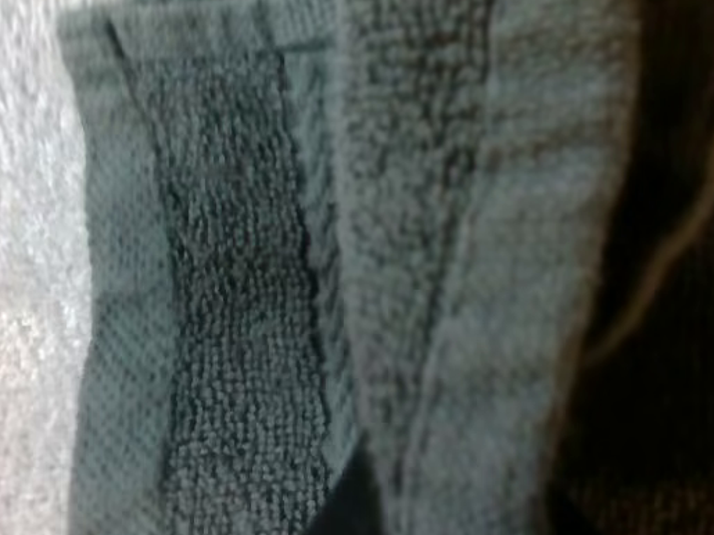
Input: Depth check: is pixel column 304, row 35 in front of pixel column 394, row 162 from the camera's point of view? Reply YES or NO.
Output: NO
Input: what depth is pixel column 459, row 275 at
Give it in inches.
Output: 3.7
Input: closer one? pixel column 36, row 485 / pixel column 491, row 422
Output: pixel column 491, row 422
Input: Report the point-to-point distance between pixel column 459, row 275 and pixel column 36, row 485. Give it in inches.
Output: 6.0
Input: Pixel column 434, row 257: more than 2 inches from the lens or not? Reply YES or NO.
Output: YES
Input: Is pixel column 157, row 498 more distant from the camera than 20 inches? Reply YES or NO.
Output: NO
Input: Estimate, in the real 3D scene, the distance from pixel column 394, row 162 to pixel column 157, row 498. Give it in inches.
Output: 3.7
